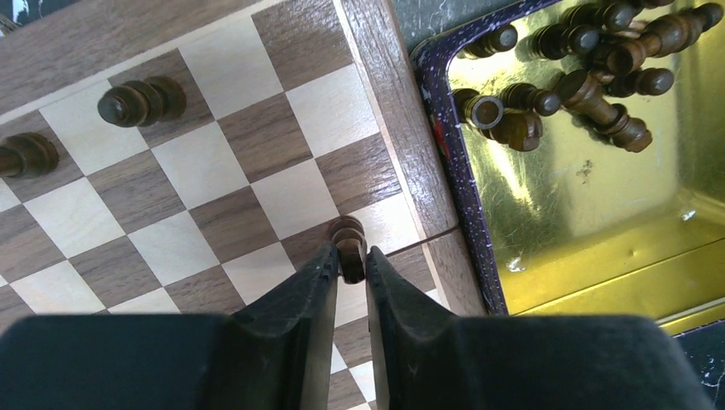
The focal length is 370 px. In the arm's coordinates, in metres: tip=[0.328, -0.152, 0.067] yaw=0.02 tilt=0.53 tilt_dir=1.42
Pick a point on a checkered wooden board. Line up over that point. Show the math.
Checkered wooden board: pixel (174, 218)
Going straight down, the gripper lands at: (349, 251)
Error right in the picture: about -0.077 m
Error up in the picture: about 0.008 m
Picture right, in the arm's axes = (cos(yaw), sin(yaw)) = (cos(0.02), sin(0.02)) = (1.000, 0.020)
Picture up, in the arm's axes = (-sin(yaw), cos(yaw)) = (-0.020, 1.000)
Move = error right * picture right + error up * picture up = -0.077 * (1.000, 0.020) + 0.008 * (-0.020, 1.000) = (-0.077, 0.006) m
New position = tip + move = (0.328, -0.152) + (-0.077, 0.006) = (0.251, -0.146) m
Length of the move = sqrt((-0.077)^2 + 0.006^2) = 0.077 m
Lined up already (within 0.02 m)? 0.077 >= 0.02, so no
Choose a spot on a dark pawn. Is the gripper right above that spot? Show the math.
Dark pawn: pixel (28, 154)
Going straight down, the gripper lands at: (349, 251)
Error right in the picture: about -0.120 m
Error up in the picture: about 0.039 m
Picture right, in the arm's axes = (cos(yaw), sin(yaw)) = (cos(0.02), sin(0.02)) = (1.000, 0.020)
Picture up, in the arm's axes = (-sin(yaw), cos(yaw)) = (-0.020, 1.000)
Move = error right * picture right + error up * picture up = -0.120 * (1.000, 0.020) + 0.039 * (-0.020, 1.000) = (-0.121, 0.037) m
New position = tip + move = (0.328, -0.152) + (-0.121, 0.037) = (0.207, -0.115) m
Length of the move = sqrt((-0.121)^2 + 0.037^2) = 0.127 m
Lined up (within 0.02 m)? 0.127 >= 0.02, so no
